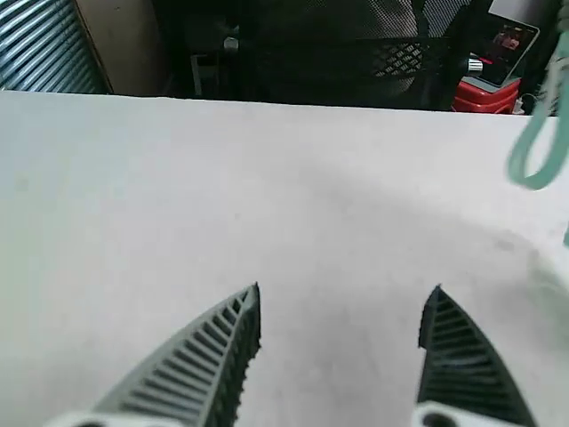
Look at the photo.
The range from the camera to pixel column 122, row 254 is 303 millimetres.
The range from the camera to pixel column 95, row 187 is 356 millimetres.
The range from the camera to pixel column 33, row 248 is 305 millimetres.
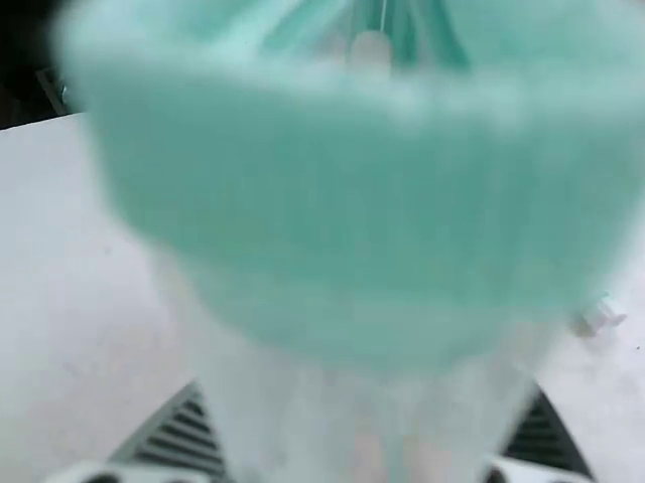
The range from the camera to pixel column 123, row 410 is 238 millimetres.
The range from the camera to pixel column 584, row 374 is 237 millimetres.
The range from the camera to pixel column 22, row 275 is 305 millimetres.
